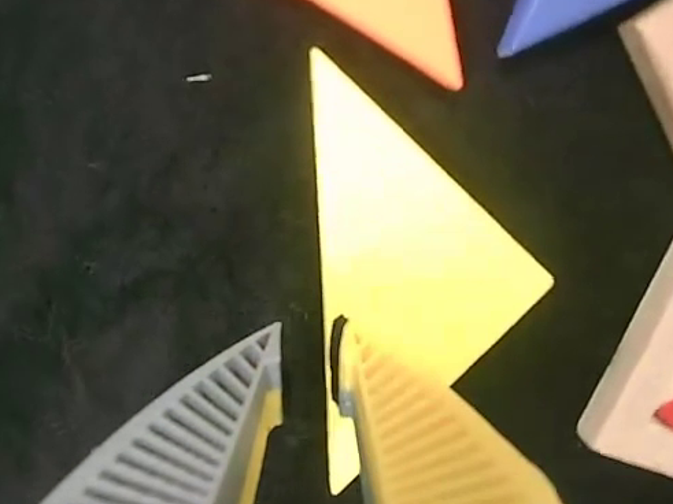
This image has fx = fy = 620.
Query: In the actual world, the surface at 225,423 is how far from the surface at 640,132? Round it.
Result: 10 centimeters
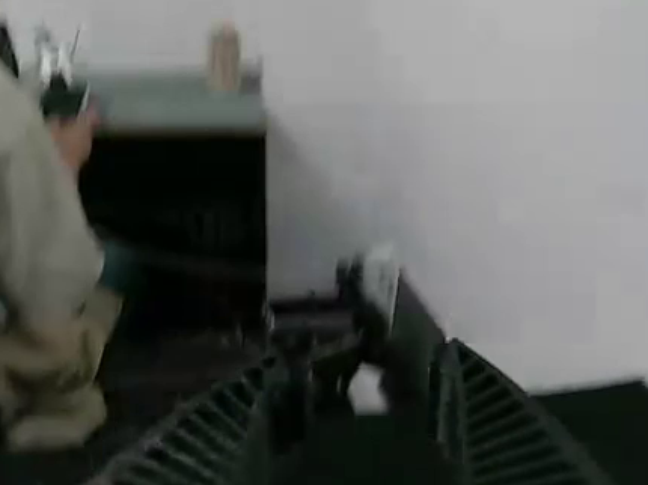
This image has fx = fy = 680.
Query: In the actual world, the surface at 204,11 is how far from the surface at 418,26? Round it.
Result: 104 centimeters
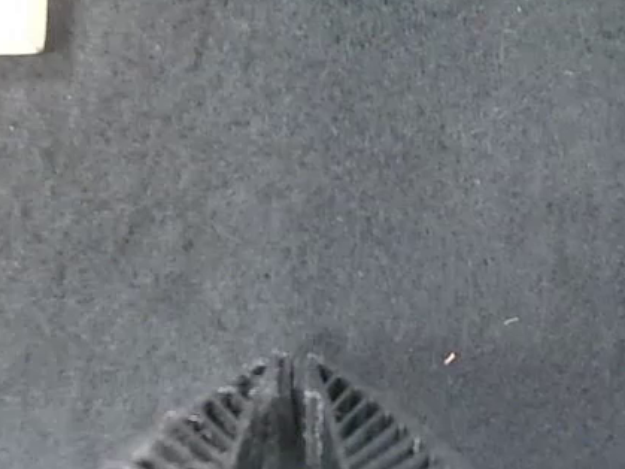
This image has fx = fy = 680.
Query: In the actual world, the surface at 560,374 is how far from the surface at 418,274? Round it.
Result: 4 centimeters
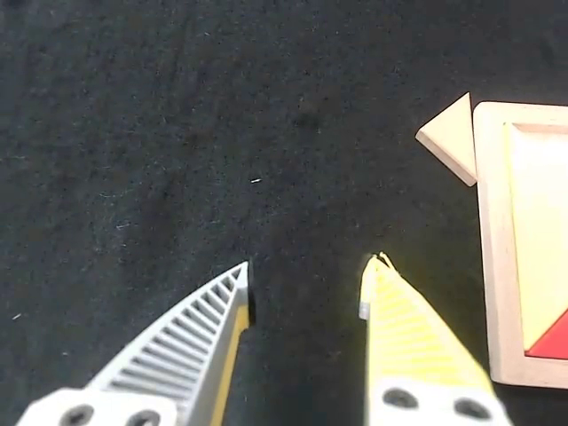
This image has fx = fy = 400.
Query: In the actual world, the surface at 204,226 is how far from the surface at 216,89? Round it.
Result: 7 centimeters
